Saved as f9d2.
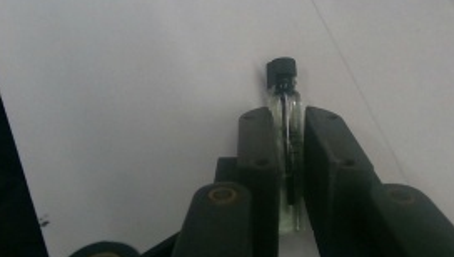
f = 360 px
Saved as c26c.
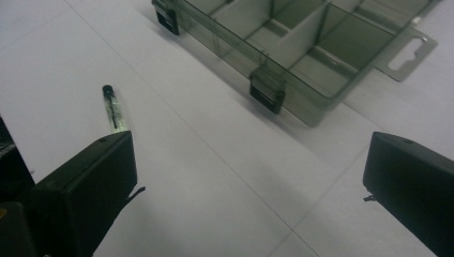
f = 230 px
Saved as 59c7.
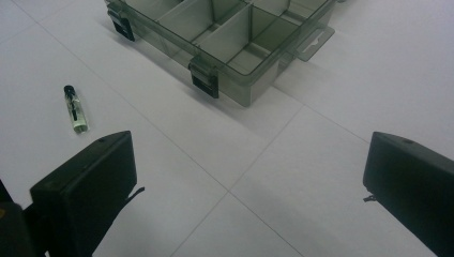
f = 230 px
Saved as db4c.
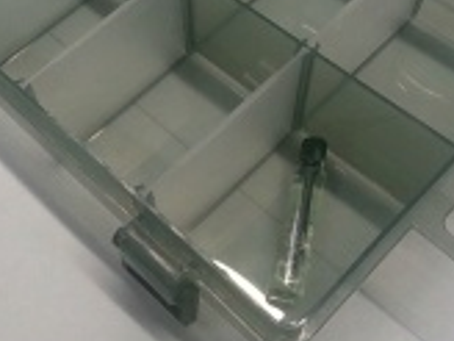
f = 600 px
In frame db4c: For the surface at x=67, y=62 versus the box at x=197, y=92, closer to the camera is the surface at x=67, y=62.
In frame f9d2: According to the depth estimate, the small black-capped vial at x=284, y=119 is 94 millimeters from the camera.
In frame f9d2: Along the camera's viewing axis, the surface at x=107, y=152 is 117 millimeters out.
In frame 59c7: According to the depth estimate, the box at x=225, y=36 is 187 millimeters from the camera.
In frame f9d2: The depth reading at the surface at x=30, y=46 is 127 millimeters.
